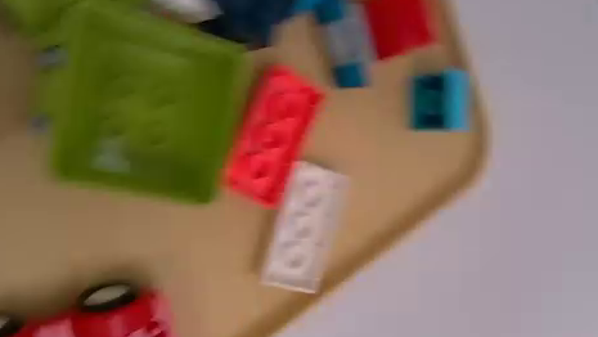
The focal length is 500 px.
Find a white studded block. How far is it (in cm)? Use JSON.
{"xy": [315, 191], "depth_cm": 26.3}
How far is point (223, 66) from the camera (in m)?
0.203
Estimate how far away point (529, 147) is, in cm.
35.3
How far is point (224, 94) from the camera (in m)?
0.205
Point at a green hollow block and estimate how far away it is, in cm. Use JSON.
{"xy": [147, 97], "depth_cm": 20.3}
